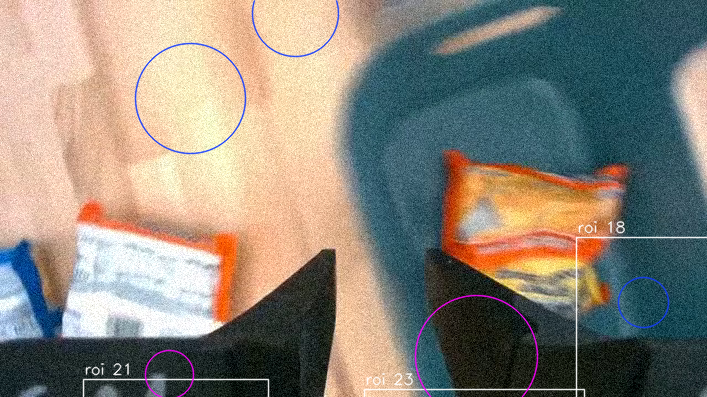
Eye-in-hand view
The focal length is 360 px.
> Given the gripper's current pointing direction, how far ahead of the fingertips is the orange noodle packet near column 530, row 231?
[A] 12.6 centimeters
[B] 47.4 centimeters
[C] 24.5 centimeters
[A] 12.6 centimeters
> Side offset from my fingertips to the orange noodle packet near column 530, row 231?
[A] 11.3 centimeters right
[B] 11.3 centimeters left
[A] 11.3 centimeters right
